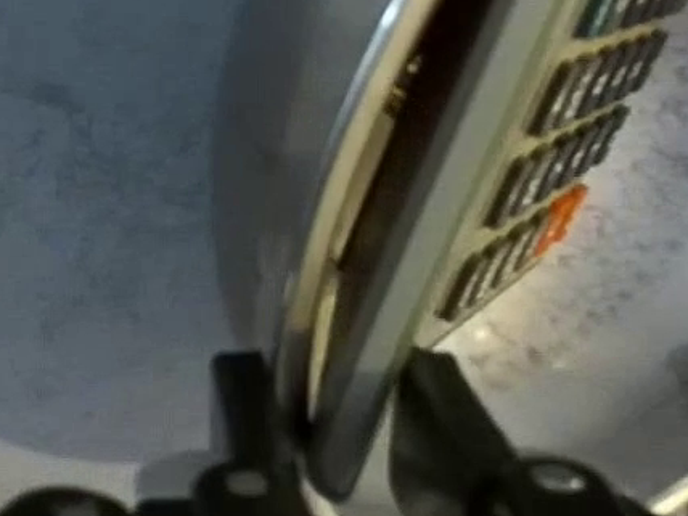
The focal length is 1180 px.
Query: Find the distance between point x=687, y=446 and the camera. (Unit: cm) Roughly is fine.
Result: 25 centimetres
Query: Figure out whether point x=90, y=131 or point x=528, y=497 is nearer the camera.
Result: point x=528, y=497
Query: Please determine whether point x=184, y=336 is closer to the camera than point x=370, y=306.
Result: no
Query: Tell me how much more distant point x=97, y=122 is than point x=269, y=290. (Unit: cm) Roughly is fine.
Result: 6 centimetres
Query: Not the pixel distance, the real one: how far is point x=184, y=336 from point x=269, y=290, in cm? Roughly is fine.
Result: 11 centimetres
